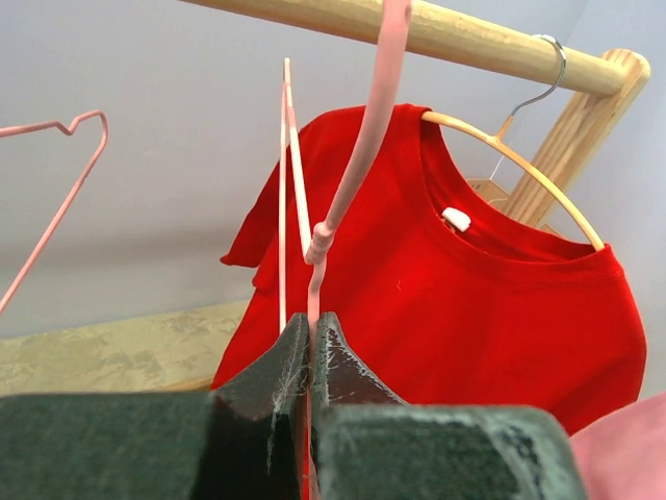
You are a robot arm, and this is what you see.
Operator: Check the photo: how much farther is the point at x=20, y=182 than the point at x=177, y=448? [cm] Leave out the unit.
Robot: 45.6
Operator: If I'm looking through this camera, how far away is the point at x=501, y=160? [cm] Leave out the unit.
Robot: 89.5
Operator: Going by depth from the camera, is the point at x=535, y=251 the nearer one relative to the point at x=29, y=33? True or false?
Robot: True.
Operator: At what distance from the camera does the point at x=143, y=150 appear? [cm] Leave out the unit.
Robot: 53.2
